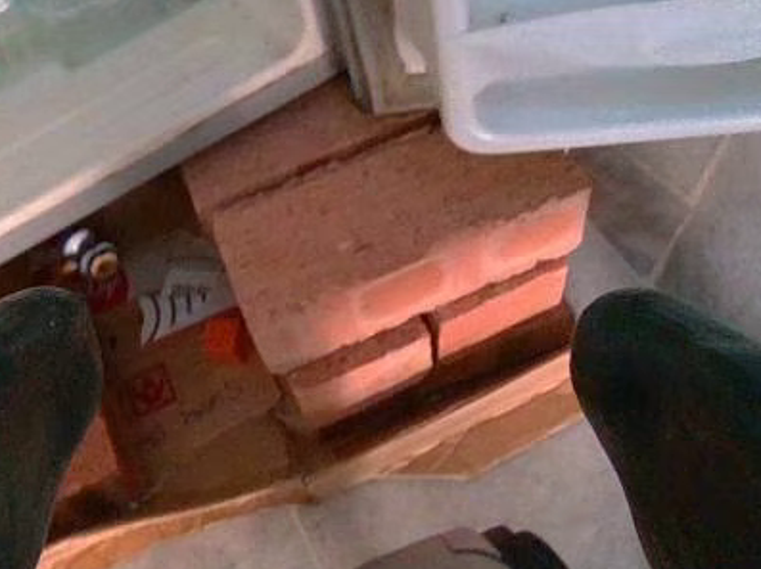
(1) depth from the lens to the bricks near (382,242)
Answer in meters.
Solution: About 0.413 meters
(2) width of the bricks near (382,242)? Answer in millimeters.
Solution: About 95 millimeters
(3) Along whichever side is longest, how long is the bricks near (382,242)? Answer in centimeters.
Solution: About 19.0 centimeters
